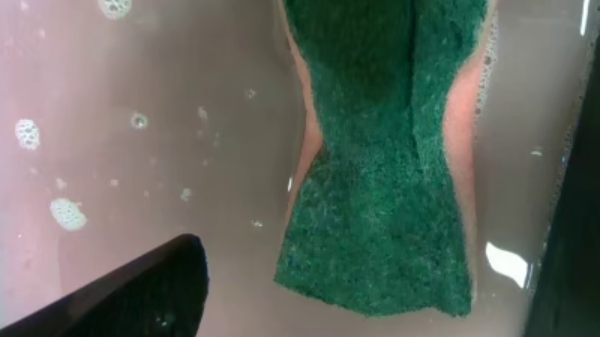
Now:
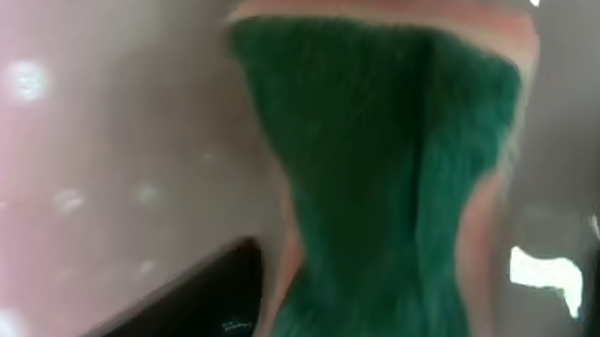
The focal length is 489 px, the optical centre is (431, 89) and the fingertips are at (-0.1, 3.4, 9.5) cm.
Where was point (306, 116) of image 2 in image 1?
[327, 3]
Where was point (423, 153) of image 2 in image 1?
[417, 30]
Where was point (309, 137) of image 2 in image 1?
[330, 21]
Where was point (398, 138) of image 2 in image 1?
[398, 18]
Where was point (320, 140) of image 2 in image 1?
[339, 22]
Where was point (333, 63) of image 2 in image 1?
out of view
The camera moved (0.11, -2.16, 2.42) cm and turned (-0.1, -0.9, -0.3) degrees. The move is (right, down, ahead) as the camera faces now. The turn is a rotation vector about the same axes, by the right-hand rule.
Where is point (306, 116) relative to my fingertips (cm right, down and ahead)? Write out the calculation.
Same point in image 1: (327, 3)
Lens distortion: small
Without the rotation = (327, 3) rotated by (0.1, 0.9, 0.3) degrees = (335, 2)
Disparity in y = 2 − 116 = -114 px
Pixels from centre = 2 − 89 = -87 px
Depth = (focal length × move down − pixels from centre × move ahead) / disparity = (489 × (-2.16) − (-87) × 2.42) / (-114) = (-1056.24 − (-210.54)) / (-114) = -845.7 / (-114) = 7.4 cm
Right of the camera = (x − centre x) × depth / focal length = (306 − 431) × 7.4 / 489 = -1.9 cm
Down from the camera = (y − centre y) × depth / focal length = (116 − 89) × 7.4 / 489 = 0.4 cm
From the fingertips = (right, down, depth) − fingertips = (-1.9, 0.4, 7.4) − (-0.1, 3.4, 9.5) = (-1.8, -3.0, -2.1) cm
Between the fingers? no
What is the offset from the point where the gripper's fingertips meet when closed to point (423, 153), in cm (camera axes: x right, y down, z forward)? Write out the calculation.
Same point in image 1: (417, 30)
Lens distortion: small
Without the rotation = (417, 30) rotated by (0.1, 0.9, 0.3) degrees = (425, 29)
Disparity in y = 29 − 153 = -124 px
Pixels from centre = 29 − 89 = -60 px
Depth = (focal length × move down − pixels from centre × move ahead) / disparity = (489 × (-2.16) − (-60) × 2.42) / (-124) = (-1056.24 − (-145.2)) / (-124) = -911.04 / (-124) = 7.3 cm
Right of the camera = (x − centre x) × depth / focal length = (423 − 431) × 7.3 / 489 = -0.1 cm
Down from the camera = (y − centre y) × depth / focal length = (153 − 89) × 7.3 / 489 = 1.0 cm
From the fingertips = (right, down, depth) − fingertips = (-0.1, 1.0, 7.3) − (-0.1, 3.4, 9.5) = (0.0, -2.4, -2.2) cm
Between the fingers? no
